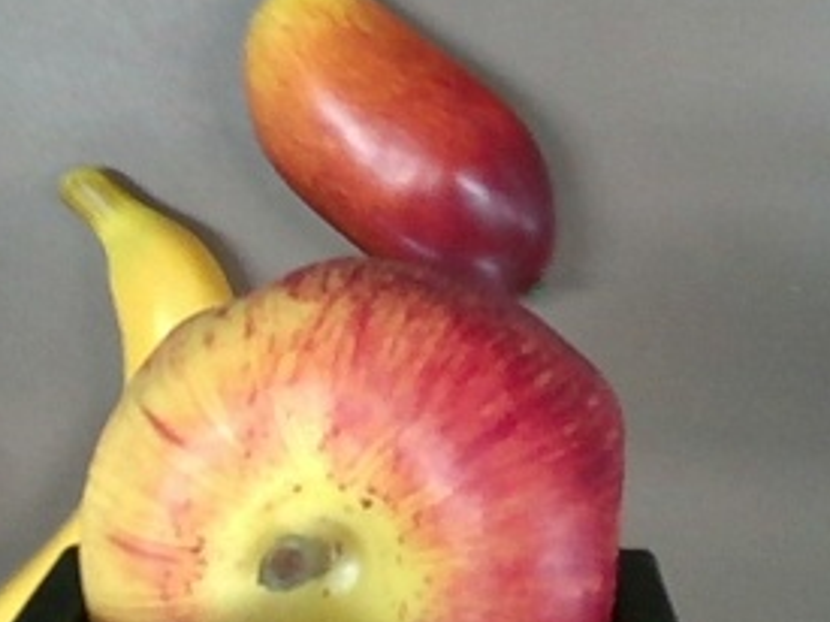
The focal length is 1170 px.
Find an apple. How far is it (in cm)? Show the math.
Pixel: (351, 551)
Edges: (80, 504), (611, 603)
Size in pixels = √((611 - 80)² + (603 - 504)²) = 540 px
True size ≈ 6.3 cm
Distance from the camera = focal length × true size / size in pixels = 1170 × 6.3 / 540 = 13.7 cm
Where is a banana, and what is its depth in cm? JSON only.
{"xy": [155, 270], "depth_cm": 37.7}
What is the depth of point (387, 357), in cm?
13.1
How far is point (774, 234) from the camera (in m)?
0.393
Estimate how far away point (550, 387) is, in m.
0.136
